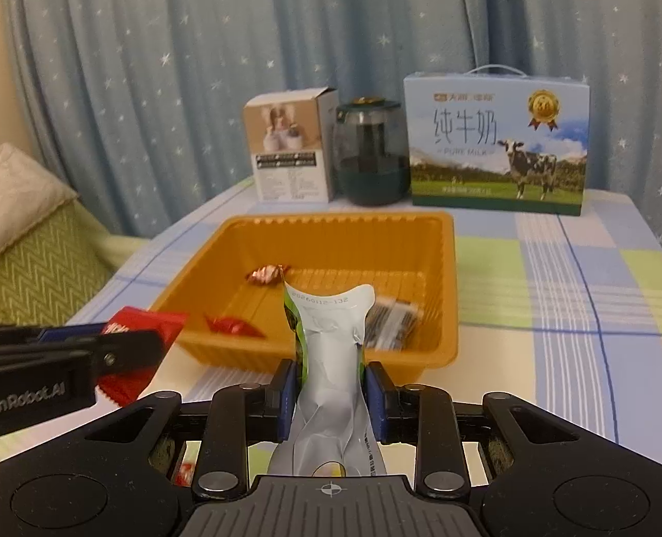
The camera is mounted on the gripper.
Prompt: As seen in the photo, which lies farther from the camera: point 95,63 or point 509,157?
a. point 509,157
b. point 95,63
Response: b

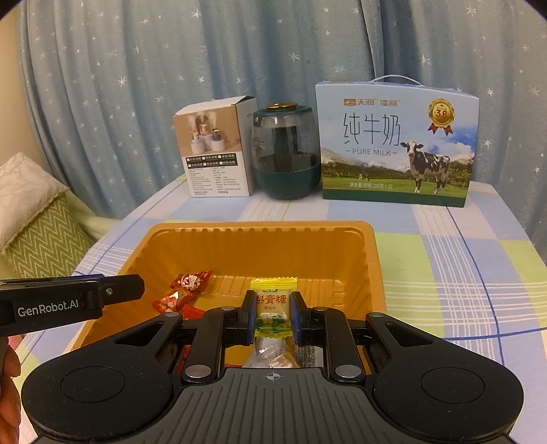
Prompt: As seen in the photo, which lies farther from the camera: point 464,243 or point 90,323?
a. point 464,243
b. point 90,323
Response: a

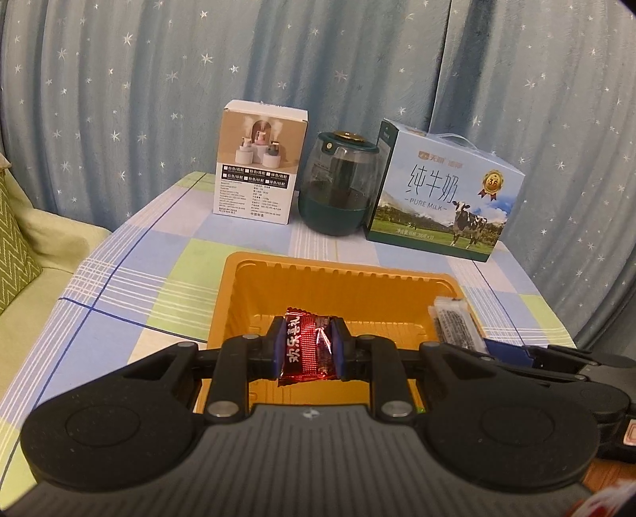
Prompt: As seen in the photo, which lies farther from the camera: point 497,124 or point 89,194?
a. point 89,194
b. point 497,124
Response: a

